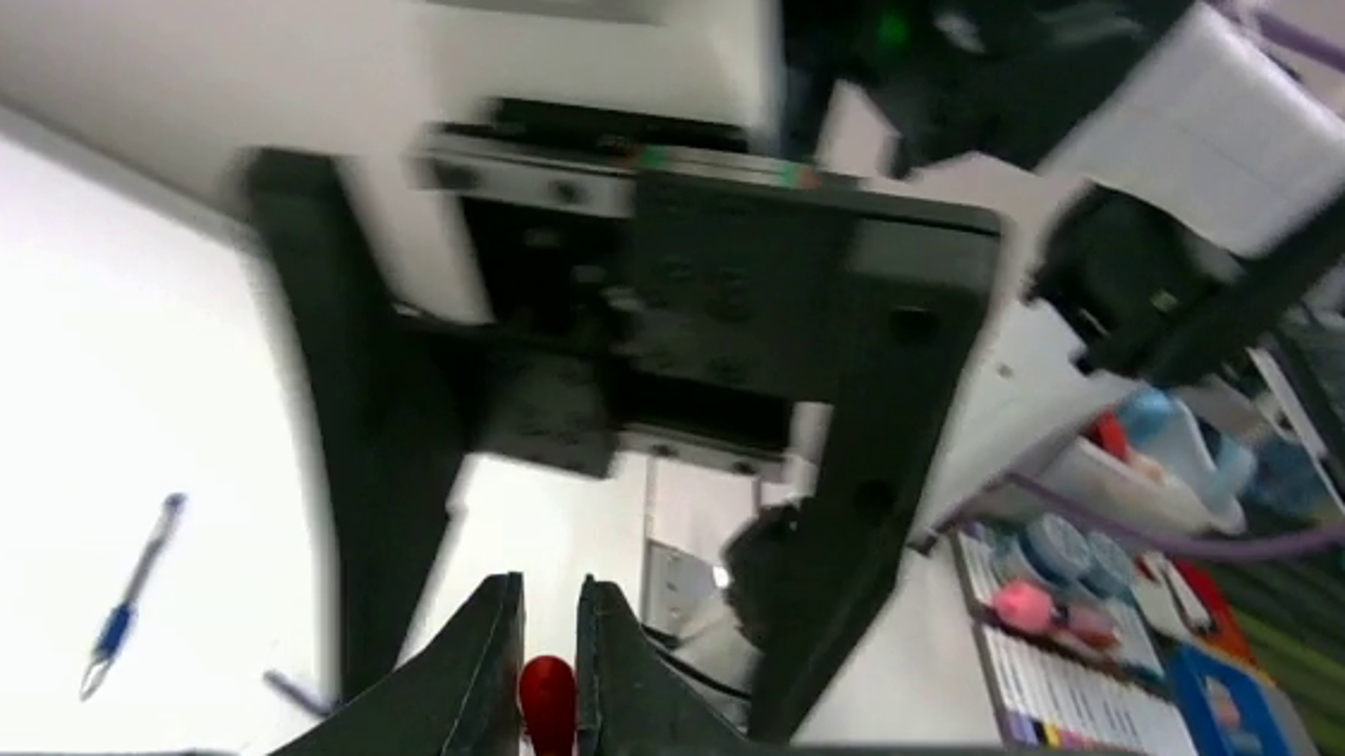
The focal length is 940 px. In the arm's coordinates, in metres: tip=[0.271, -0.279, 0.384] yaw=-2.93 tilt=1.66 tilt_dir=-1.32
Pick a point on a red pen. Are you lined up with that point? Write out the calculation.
Red pen: at (549, 697)
Where the gripper would land, going straight down: below the picture
Offset right in the picture ≈ -0.002 m
Offset up in the picture ≈ -0.023 m (as if seen from straight overhead; perspective puts the point's pixel above the landing spot)
Picture right, in the arm's axes = (cos(yaw), sin(yaw)) = (cos(-2.93), sin(-2.93)) = (-0.978, -0.210)
Picture up, in the arm's axes = (-sin(yaw), cos(yaw)) = (0.210, -0.978)
Move = offset right × picture right + offset up × picture up = -0.002 × (-0.978, -0.210) + (-0.023) × (0.210, -0.978) = (-0.003, 0.023) m
Target = tip + move = (0.271, -0.279) + (-0.003, 0.023) = (0.268, -0.256) m
Length of the move = √((-0.003)² + 0.023²) = 0.023 m
Lined up (within 0.02 m)? 0.023 ≥ 0.02, so no
